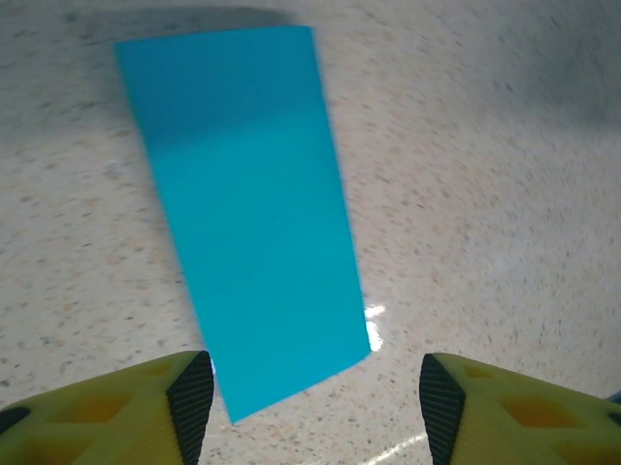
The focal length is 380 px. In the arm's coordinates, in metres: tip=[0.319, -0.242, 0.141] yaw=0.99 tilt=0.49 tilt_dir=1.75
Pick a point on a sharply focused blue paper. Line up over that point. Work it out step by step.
Sharply focused blue paper: at (229, 107)
Going straight down, the gripper lands at: (239, 269)
Error right in the picture ~ -0.003 m
Error up in the picture ~ 0.081 m
Picture right, in the arm's axes = (cos(yaw), sin(yaw)) = (cos(0.99), sin(0.99)) = (0.549, 0.836)
Picture up, in the arm's axes = (-sin(yaw), cos(yaw)) = (-0.836, 0.549)
Move = error right * picture right + error up * picture up = -0.003 * (0.549, 0.836) + 0.081 * (-0.836, 0.549) = (-0.069, 0.042) m
New position = tip + move = (0.319, -0.242) + (-0.069, 0.042) = (0.250, -0.200) m
Length of the move = sqrt((-0.069)**2 + 0.042**2) = 0.081 m
Lined up already (within 0.02 m)? 0.081 >= 0.02, so no
